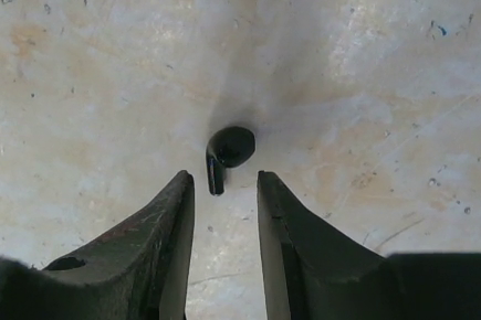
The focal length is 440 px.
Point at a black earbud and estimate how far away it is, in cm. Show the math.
Position in the image: (232, 145)
Edge pixels: (208, 145), (235, 166)
Size in the image = sqrt((235 - 208)^2 + (166 - 145)^2) = 34 px
Real size: about 1.3 cm
Distance from the camera = focal length * real size / size in the image = 440 * 1.3 / 34 = 16.8 cm
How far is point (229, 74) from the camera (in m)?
0.151
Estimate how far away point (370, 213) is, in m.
0.176
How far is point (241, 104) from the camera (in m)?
0.156
